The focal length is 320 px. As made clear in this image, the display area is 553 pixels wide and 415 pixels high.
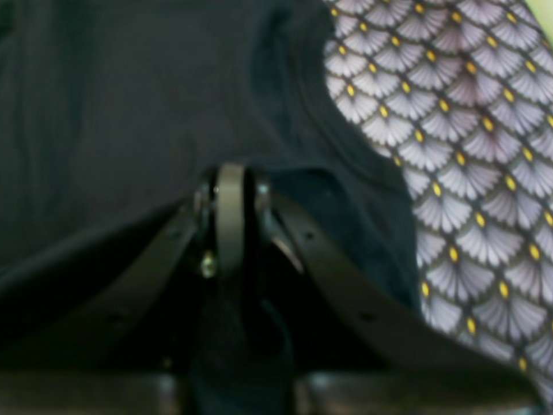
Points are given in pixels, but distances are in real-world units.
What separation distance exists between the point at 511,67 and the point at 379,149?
0.11 metres

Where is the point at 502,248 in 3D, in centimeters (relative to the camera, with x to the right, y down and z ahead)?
(13.3, 2.5, 20.1)

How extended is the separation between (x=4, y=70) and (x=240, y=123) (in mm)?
211

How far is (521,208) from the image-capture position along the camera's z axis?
0.21 m

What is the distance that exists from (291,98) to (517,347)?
0.21 meters

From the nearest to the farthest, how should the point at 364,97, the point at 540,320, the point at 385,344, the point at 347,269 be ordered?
the point at 385,344
the point at 347,269
the point at 540,320
the point at 364,97

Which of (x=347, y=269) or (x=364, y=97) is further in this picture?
(x=364, y=97)

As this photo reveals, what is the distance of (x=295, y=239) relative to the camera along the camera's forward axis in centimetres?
8.3

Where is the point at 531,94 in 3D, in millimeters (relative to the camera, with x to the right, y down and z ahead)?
(170, -76, 229)

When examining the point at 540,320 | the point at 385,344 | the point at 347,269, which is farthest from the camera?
the point at 540,320

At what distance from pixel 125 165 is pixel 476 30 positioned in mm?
272

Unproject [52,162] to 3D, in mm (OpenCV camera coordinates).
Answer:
(-168, -34, 220)

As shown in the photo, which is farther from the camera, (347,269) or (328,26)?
(328,26)

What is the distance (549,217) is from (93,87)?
32.8cm

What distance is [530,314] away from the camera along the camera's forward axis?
0.19m

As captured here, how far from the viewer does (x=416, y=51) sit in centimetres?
24.5

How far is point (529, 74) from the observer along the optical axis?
23.3 cm

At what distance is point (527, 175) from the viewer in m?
0.21

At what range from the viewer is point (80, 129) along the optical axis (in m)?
0.23

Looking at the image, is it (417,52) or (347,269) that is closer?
(347,269)

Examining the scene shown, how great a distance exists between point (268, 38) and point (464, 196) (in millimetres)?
183

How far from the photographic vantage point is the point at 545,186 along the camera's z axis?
0.21 m

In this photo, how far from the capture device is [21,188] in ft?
0.70
